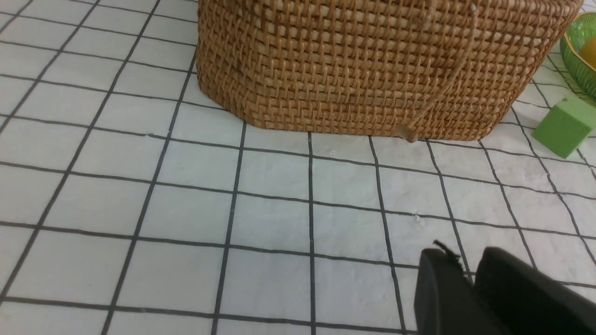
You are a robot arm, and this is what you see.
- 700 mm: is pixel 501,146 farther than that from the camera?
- no
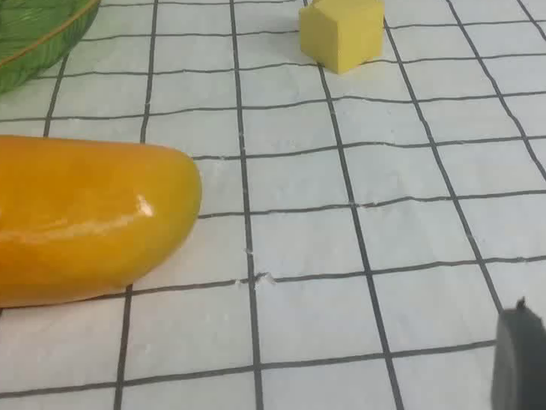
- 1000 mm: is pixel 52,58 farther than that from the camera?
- no
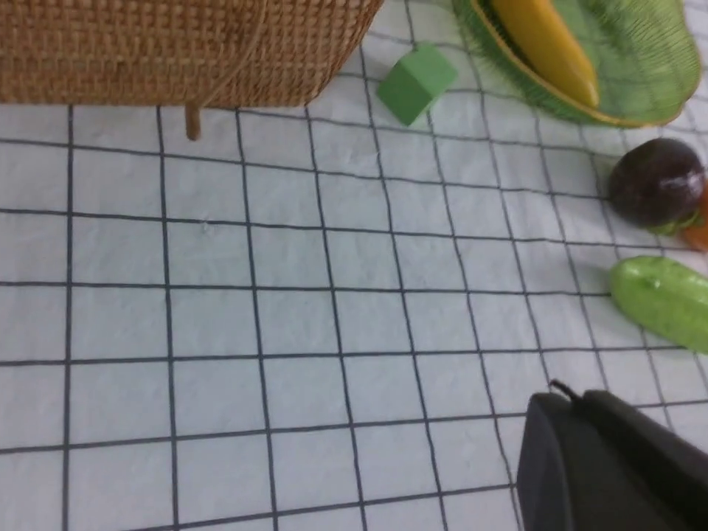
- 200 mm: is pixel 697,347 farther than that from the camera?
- yes
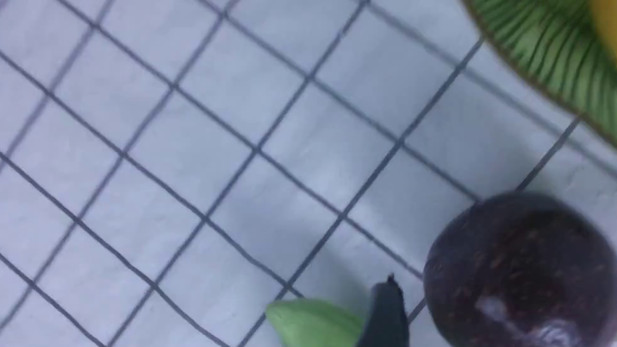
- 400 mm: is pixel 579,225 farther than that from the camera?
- no
